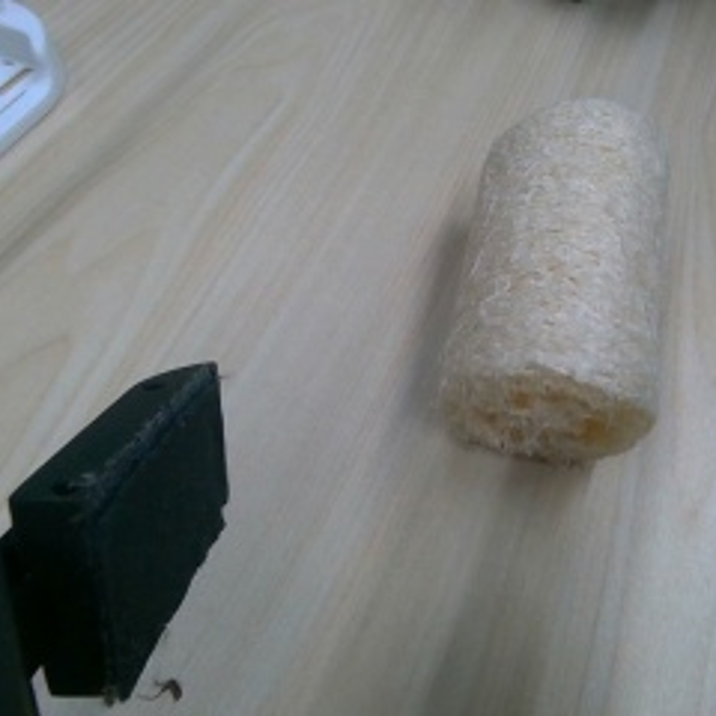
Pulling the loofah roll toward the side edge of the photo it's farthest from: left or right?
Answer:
Left
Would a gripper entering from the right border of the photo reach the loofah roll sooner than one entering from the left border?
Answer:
Yes
